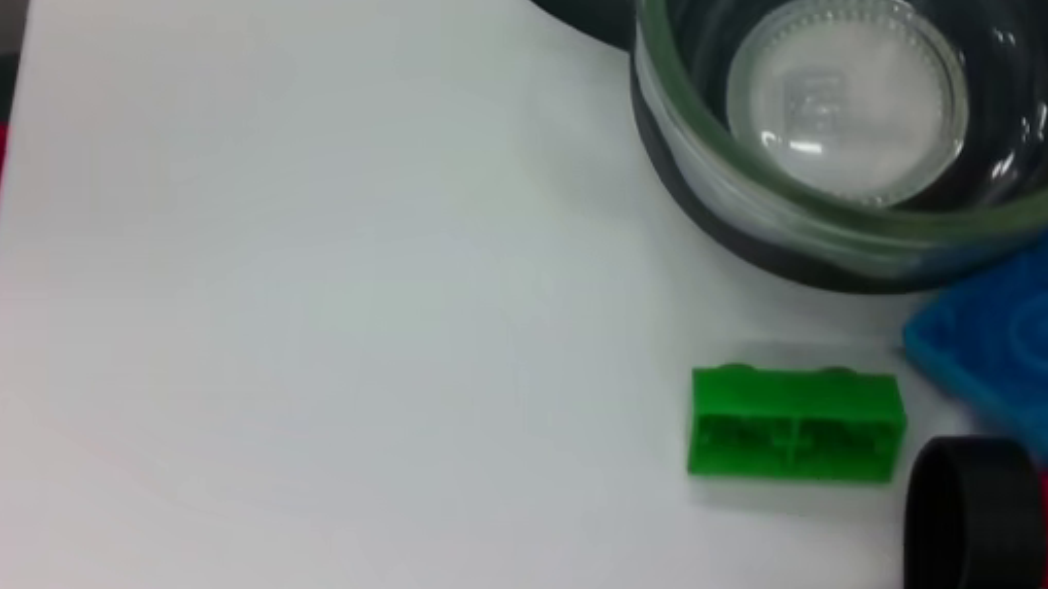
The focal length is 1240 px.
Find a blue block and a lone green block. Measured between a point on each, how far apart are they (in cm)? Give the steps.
Blue block: pixel (1032, 353), depth ≈ 19.6 cm
Lone green block: pixel (795, 423), depth ≈ 19.5 cm
Gap in the image plane ≈ 3.8 cm
Depth gap = 19.6 - 19.5 = 0.1 cm
Total distance = √(gap in the image plane² + depth gap²) = √(3.8² + 0.1²) = 3.8 cm
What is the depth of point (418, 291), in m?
0.220
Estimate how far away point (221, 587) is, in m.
0.211
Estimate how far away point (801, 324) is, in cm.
21.2
